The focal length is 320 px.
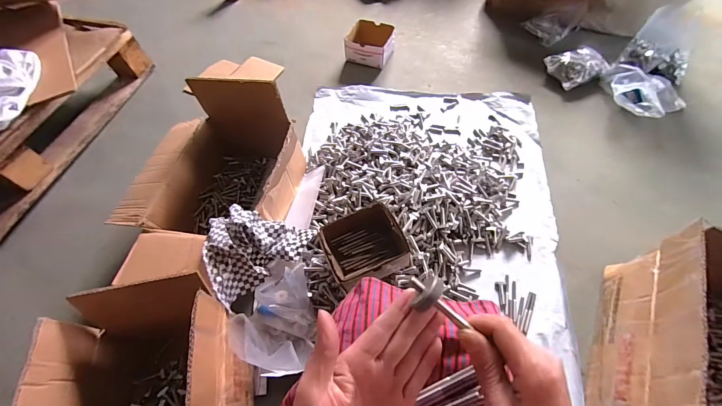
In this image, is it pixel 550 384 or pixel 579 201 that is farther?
pixel 579 201

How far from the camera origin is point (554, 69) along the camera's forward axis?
3.615 feet

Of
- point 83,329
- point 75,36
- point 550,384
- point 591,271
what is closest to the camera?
point 550,384

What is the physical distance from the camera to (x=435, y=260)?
0.764m

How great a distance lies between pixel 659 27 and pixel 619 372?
3.599 ft

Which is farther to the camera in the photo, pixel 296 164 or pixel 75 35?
pixel 75 35

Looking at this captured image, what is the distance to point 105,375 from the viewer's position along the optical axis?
1.920 ft

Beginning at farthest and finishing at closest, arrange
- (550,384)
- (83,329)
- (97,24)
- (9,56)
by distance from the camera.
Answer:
(97,24)
(9,56)
(83,329)
(550,384)

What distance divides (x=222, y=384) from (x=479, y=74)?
46.31 inches

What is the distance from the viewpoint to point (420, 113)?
106.8cm

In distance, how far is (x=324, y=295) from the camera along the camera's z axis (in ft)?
2.371

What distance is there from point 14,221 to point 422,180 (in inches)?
44.70

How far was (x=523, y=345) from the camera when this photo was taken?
0.749 ft

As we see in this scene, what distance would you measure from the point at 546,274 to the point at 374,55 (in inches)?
34.80

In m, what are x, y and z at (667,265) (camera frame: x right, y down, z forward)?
(0.557, 0.113, 0.590)

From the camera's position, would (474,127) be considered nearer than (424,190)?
No

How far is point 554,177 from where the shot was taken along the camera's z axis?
91.2 cm

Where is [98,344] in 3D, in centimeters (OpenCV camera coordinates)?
(-46.7, 25.2, 57.7)

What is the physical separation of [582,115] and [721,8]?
3.576 ft

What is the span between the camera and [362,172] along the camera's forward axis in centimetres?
84.1

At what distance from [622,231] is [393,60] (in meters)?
0.906

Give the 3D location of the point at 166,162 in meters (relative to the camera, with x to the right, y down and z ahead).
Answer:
(-0.465, -0.097, 0.774)

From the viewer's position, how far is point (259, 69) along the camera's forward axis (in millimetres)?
1192
